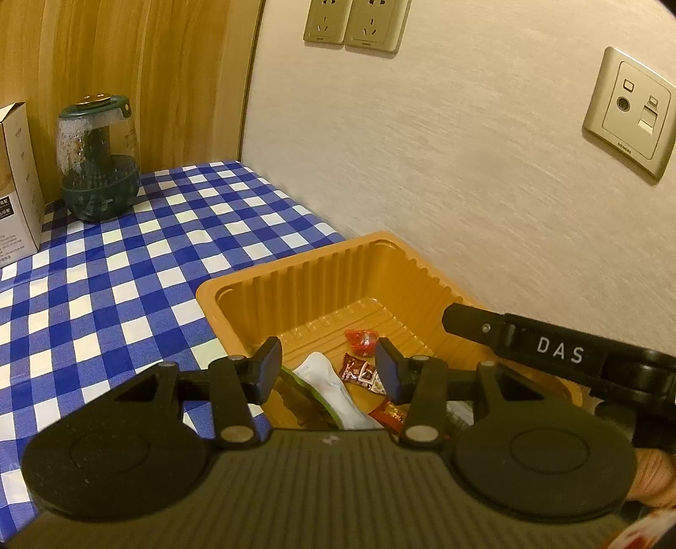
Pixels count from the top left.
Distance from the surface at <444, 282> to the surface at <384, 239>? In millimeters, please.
77
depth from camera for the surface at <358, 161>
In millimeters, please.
379
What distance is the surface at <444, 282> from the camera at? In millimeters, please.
288
